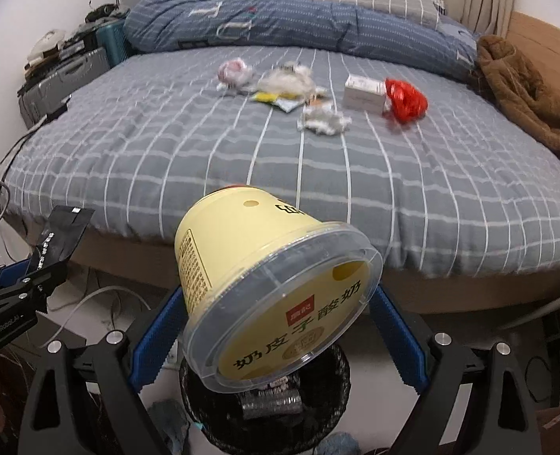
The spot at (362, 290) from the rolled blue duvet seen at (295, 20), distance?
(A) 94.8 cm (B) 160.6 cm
A
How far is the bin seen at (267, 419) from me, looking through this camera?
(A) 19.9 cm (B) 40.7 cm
B
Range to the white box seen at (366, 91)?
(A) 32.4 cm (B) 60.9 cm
A
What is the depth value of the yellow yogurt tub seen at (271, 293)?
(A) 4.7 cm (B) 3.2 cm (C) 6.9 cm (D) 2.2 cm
C
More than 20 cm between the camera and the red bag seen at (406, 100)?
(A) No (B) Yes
B
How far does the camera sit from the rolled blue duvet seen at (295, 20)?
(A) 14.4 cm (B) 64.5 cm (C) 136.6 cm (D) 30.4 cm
B
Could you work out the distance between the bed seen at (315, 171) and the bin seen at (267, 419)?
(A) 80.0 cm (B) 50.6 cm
B
